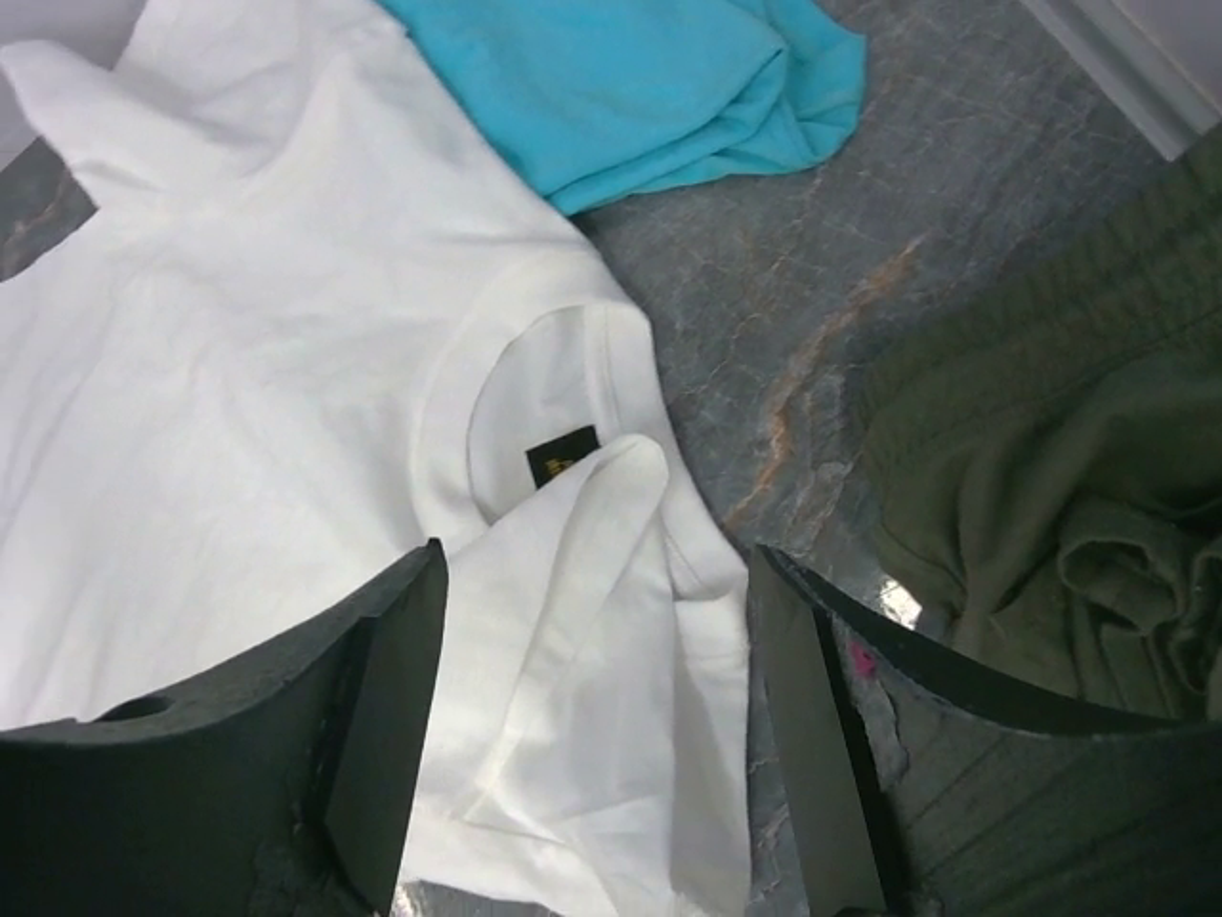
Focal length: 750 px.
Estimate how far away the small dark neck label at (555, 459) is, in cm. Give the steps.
True size ≈ 3.2 cm
Edge pixels: (530, 470), (597, 441)
Size in the image = √((597 - 530)² + (470 - 441)²) = 73 px
Depth = focal length · true size / size in the image = 750 · 3.2 / 73 = 32.9 cm
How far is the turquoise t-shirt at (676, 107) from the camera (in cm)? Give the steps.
True size ≈ 17.6 cm
Edge pixels: (463, 107), (860, 107)
Size in the image = 860 - 463 = 397 px
Depth = focal length · true size / size in the image = 750 · 17.6 / 397 = 33.2 cm
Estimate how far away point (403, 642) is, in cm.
11.7
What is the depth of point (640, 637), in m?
0.32
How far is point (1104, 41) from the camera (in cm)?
29.0
